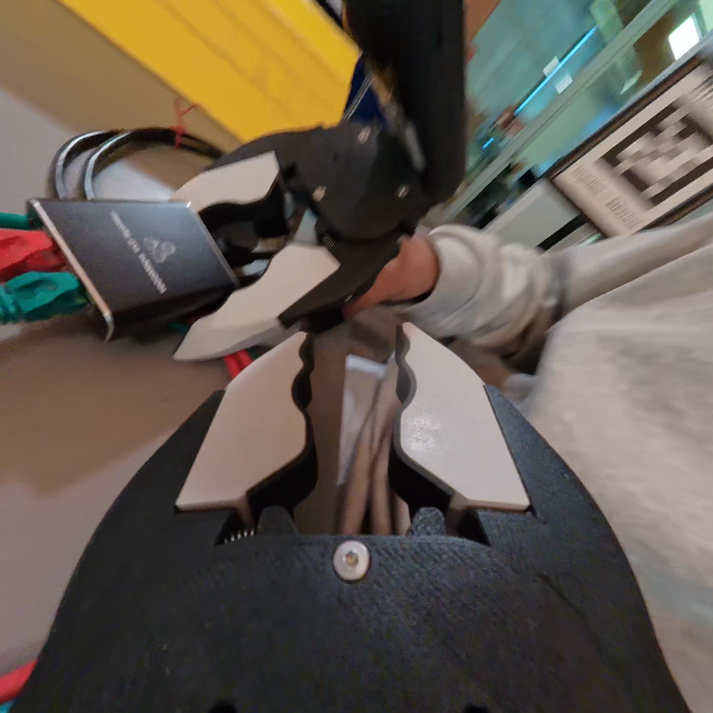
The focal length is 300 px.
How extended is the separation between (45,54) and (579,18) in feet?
21.128

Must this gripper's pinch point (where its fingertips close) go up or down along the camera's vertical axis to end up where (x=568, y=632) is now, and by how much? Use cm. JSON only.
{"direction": "down", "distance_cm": 4.8}

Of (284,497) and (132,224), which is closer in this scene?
(284,497)

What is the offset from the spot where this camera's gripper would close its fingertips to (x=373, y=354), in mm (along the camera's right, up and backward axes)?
(16, -8, -117)

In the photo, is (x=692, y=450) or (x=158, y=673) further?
(x=692, y=450)

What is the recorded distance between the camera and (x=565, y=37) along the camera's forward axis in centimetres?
405.2

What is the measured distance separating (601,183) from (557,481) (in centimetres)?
82.3

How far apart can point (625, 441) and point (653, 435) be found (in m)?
0.016

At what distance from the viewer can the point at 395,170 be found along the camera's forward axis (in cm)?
15.3

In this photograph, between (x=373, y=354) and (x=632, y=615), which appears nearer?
(x=632, y=615)

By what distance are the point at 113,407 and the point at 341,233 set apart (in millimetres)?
128

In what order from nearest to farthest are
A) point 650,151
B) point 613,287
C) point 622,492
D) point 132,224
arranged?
point 132,224 < point 622,492 < point 613,287 < point 650,151

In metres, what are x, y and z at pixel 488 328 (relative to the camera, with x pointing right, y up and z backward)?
(0.134, 0.029, -0.304)

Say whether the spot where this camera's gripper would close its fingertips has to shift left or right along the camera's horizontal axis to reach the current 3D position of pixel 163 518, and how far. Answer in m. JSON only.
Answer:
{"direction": "left", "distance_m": 0.037}

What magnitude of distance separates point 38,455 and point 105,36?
0.348m

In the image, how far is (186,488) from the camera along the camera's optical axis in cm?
6.5

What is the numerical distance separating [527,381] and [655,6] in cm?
419.8

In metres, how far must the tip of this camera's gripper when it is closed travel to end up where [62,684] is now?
0.123

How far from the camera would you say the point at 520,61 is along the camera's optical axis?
14.031 ft

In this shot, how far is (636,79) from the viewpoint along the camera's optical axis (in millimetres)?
3030

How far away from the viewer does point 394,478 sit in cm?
7.7

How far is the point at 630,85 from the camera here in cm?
307.5

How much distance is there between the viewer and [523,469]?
69mm

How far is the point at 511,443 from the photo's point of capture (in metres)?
0.075

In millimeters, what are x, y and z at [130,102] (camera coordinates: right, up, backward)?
(-173, 195, -229)

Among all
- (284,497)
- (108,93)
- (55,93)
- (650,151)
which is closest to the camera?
(284,497)

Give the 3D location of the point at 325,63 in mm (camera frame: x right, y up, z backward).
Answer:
(-25, 243, -248)
